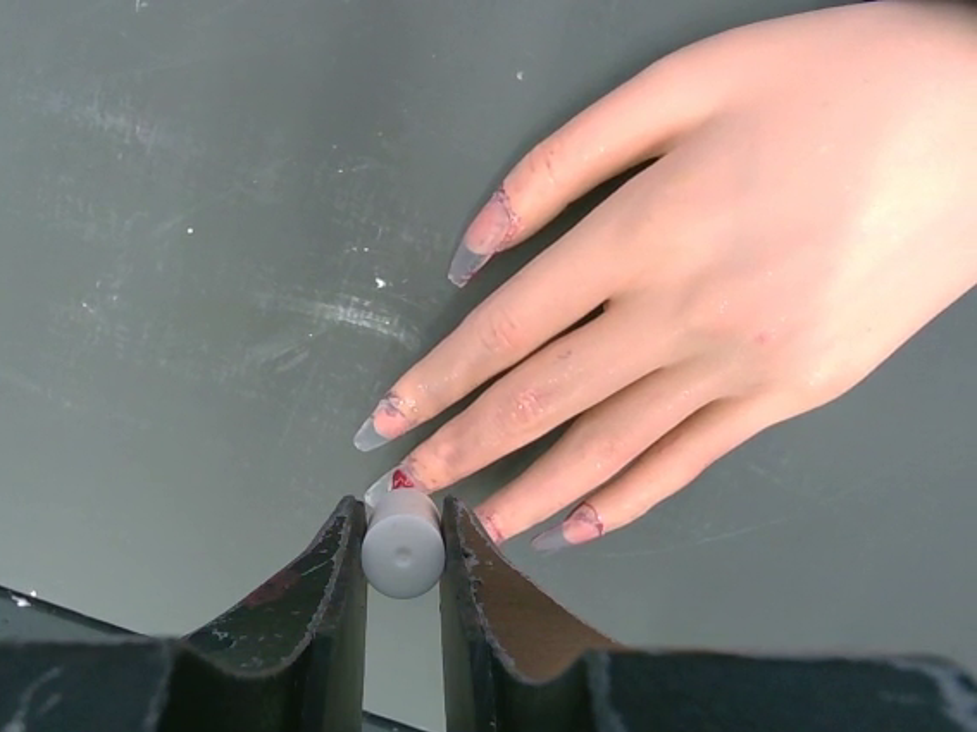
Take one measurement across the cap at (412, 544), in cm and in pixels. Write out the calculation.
Real size ≈ 1.4 cm
Edges: (362, 544), (443, 544)
Apparent size = 443 − 362 = 81 px
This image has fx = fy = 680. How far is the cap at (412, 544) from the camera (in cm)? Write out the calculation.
Depth = focal length × real size ÷ apparent size = 680 × 1.4 ÷ 81 = 11.8 cm
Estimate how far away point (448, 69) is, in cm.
17.2
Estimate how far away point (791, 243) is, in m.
0.138
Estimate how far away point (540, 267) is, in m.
0.157
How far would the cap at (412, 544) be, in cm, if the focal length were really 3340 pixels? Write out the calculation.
Depth = focal length × real size ÷ apparent size = 3340 × 1.4 ÷ 81 = 57.7 cm
